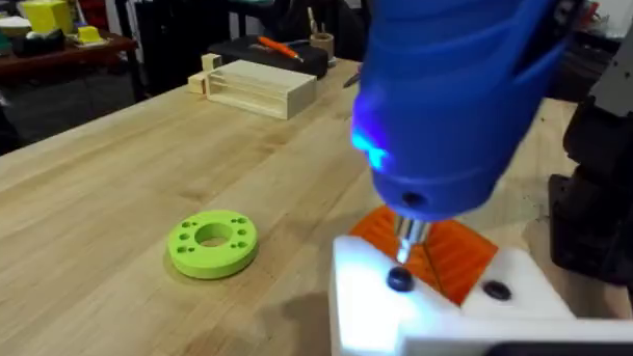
Q1. How far away does pixel column 69, row 349 sit from the point where this was shot? Roughly is fine.
A1. about 0.3 m

Q2. Compare pixel column 251, row 29 with pixel column 214, row 210: which one is closer to the camera?
A2. pixel column 214, row 210

Q3. Tell me how far it is between pixel column 77, row 30 and pixel column 251, row 29. Roughly is fine.
A3. about 1.2 m

